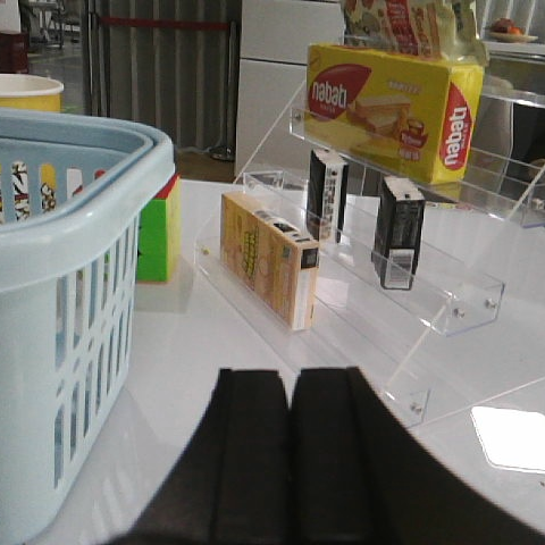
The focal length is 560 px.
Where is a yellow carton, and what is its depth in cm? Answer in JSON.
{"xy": [397, 110], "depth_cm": 46.8}
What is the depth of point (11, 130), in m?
0.384
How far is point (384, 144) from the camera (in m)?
0.488
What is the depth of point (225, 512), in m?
0.075
